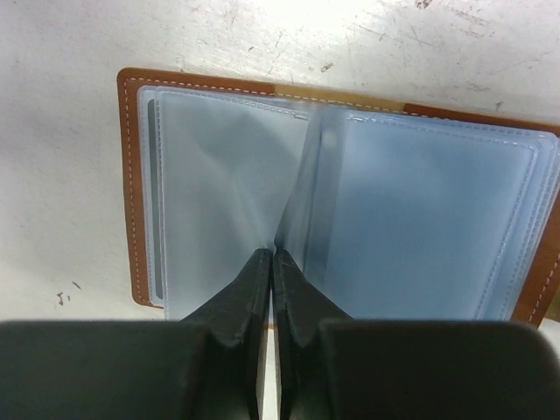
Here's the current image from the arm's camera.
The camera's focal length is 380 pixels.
The estimated depth of the point at (478,286) from the camera is 0.132 m.
The estimated depth of the point at (109,40) from the camera is 0.138 m.
The estimated depth of the point at (18,126) from the camera is 0.163 m.
The estimated depth of the point at (127,149) from the camera is 0.154 m.
The estimated depth of the point at (263,285) from the camera is 0.103 m.
